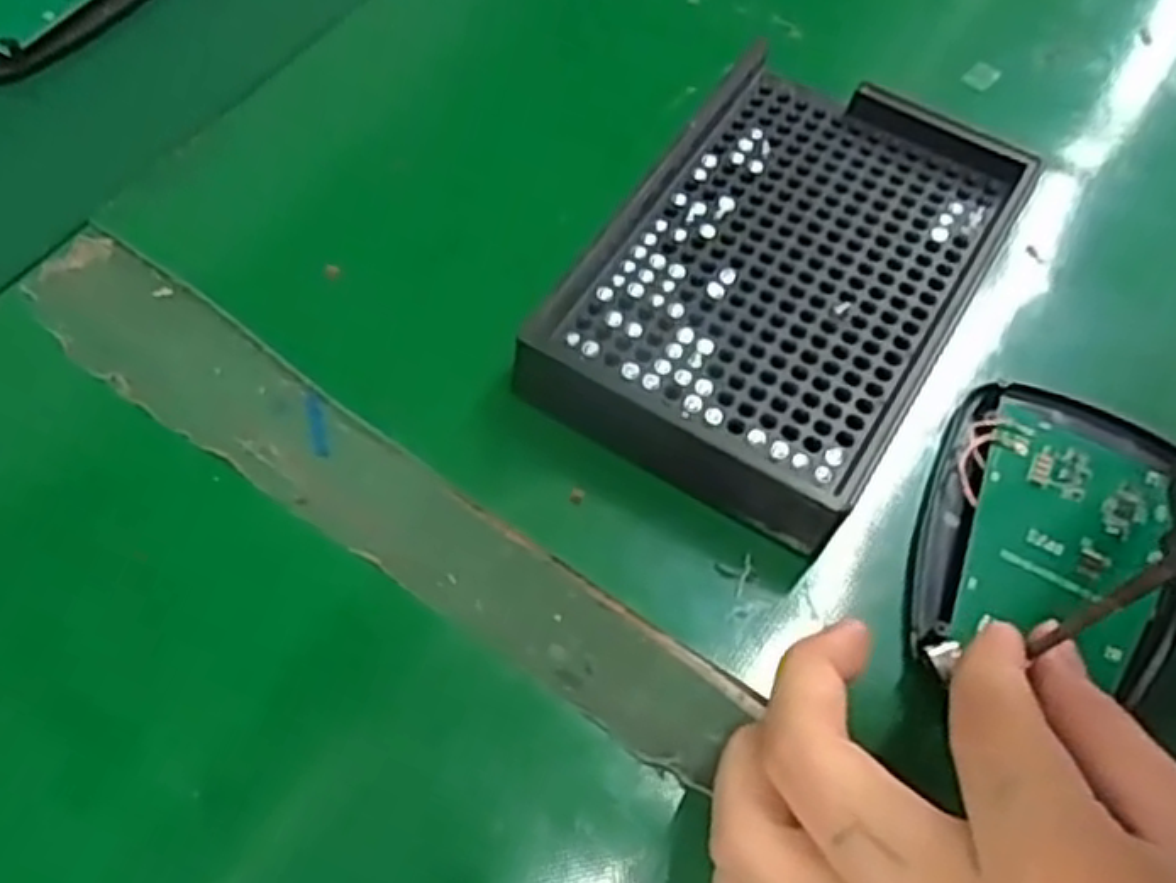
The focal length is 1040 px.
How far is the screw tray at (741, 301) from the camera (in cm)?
28.3
